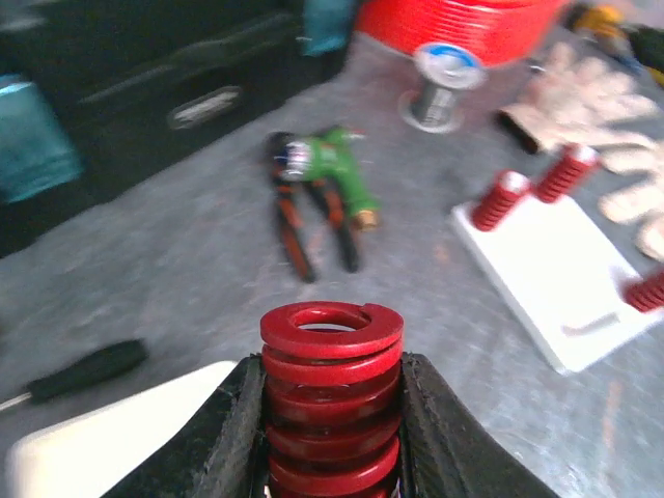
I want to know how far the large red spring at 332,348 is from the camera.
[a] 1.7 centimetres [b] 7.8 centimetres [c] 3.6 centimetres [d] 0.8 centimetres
b
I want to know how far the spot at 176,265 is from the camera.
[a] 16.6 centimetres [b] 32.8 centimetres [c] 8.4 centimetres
b
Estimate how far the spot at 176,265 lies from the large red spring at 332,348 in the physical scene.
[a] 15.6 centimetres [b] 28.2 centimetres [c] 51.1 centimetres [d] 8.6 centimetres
b
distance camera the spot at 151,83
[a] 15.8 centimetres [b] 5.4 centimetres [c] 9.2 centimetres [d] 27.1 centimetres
d
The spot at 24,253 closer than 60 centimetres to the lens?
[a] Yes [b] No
a
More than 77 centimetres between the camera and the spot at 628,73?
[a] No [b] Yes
a
